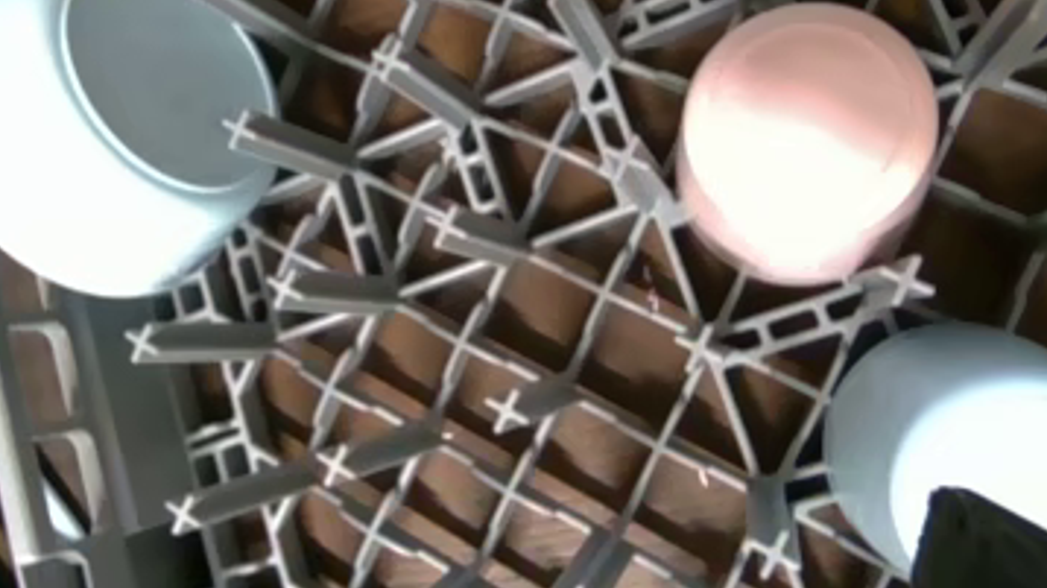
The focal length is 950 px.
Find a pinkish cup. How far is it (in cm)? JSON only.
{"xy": [808, 112], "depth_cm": 22.1}
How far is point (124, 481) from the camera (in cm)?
33.6
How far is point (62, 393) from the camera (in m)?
0.34
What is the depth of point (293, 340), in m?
0.37
